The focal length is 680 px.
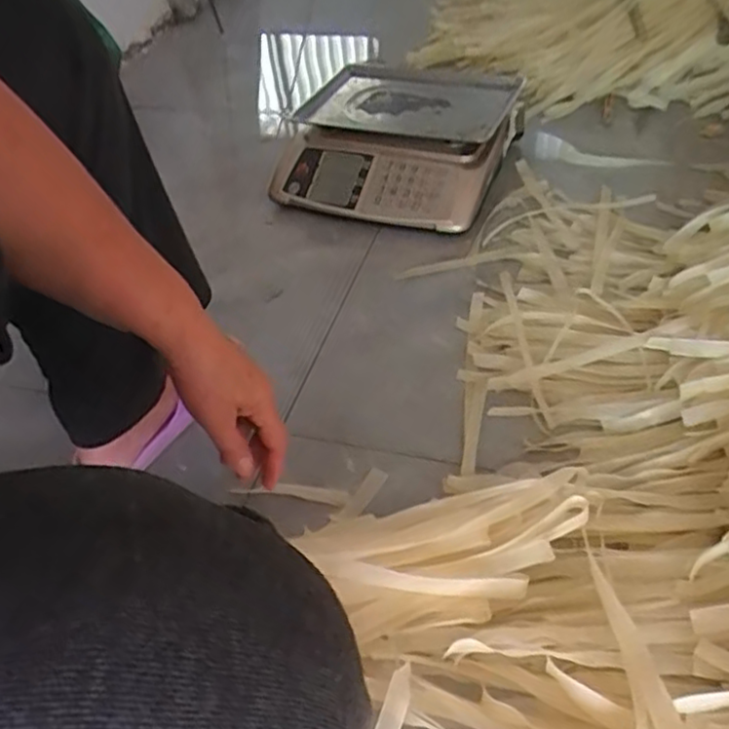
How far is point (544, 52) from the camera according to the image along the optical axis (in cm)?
128.1

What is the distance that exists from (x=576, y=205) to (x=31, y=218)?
833mm

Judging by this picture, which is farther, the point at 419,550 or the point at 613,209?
the point at 613,209

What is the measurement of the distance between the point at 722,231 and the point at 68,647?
2.855 ft

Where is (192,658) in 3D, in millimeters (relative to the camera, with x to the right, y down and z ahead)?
(-43, 74, 172)

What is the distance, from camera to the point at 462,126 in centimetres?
106.9

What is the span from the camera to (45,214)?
0.397 meters

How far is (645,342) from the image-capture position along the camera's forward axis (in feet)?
2.523

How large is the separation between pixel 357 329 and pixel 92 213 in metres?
0.533

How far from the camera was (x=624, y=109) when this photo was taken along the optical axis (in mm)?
1225

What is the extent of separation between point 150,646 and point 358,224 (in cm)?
93.7

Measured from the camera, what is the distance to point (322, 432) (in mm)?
785

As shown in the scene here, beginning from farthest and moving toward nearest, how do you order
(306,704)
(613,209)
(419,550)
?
(613,209) → (419,550) → (306,704)

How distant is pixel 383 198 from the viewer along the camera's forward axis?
1036 millimetres

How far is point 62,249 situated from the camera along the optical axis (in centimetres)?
41.0

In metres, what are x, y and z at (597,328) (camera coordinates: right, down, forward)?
(0.278, -0.042, 0.812)

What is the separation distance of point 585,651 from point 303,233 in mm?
776

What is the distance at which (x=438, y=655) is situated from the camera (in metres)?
0.556

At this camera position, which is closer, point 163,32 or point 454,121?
point 454,121

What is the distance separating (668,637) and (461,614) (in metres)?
0.157

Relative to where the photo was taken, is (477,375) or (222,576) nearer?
(222,576)

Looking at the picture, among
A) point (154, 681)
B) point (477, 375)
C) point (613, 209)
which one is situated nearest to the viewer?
point (154, 681)

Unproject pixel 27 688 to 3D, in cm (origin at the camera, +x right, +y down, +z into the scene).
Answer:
(-7.8, 7.5, 15.8)
